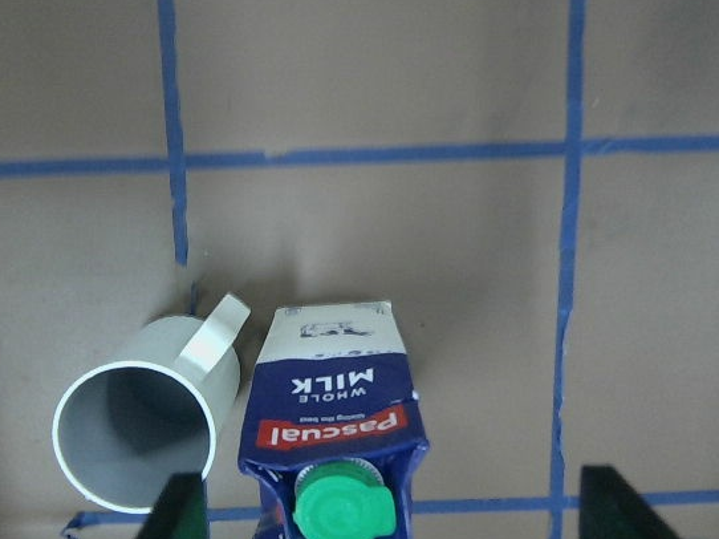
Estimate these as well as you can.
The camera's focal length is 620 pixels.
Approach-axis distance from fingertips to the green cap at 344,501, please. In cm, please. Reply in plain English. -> Still 4.8 centimetres.
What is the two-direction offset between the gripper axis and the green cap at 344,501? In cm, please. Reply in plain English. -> Move 1.1 centimetres left and 3.1 centimetres down.
